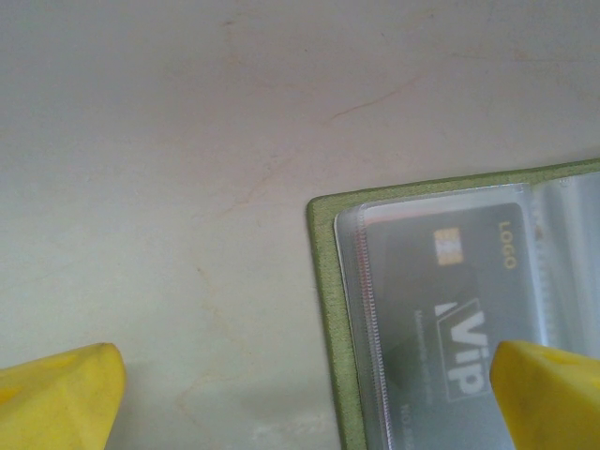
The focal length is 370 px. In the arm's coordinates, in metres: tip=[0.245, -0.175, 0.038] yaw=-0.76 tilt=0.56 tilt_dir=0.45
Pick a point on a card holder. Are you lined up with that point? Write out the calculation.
Card holder: at (327, 328)
Going straight down, the gripper lands at: (290, 340)
Offset right in the picture ≈ 0.011 m
Offset up in the picture ≈ 0.003 m
Picture right, in the arm's axes = (cos(yaw), sin(yaw)) = (cos(-0.76), sin(-0.76)) = (0.725, -0.689)
Picture up, in the arm's axes = (-sin(yaw), cos(yaw)) = (0.689, 0.725)
Move = offset right × picture right + offset up × picture up = 0.011 × (0.725, -0.689) + 0.003 × (0.689, 0.725) = (0.010, -0.005) m
Target = tip + move = (0.245, -0.175) + (0.010, -0.005) = (0.255, -0.180) m
Distance to move = √(0.010² + (-0.005)²) = 0.011 m
Lined up (within 0.02 m)? 0.011 < 0.02, so yes
